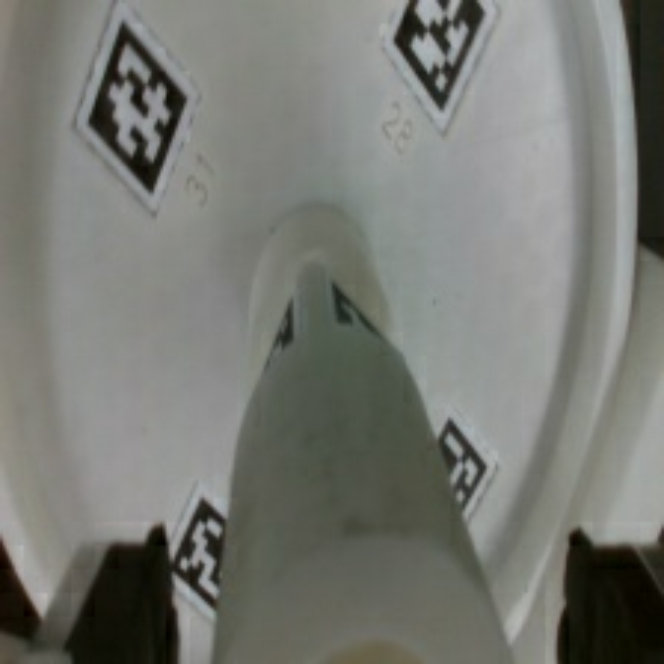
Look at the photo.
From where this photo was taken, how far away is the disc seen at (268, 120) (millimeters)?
About 138 mm from the camera.
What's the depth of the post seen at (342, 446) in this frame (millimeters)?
67 mm or so.
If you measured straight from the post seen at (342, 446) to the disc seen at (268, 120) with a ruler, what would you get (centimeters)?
About 8.6 cm apart.
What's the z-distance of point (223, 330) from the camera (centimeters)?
That's 15.0 cm.
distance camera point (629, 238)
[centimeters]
14.9 cm from the camera.
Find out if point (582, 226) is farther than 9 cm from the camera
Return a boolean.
true
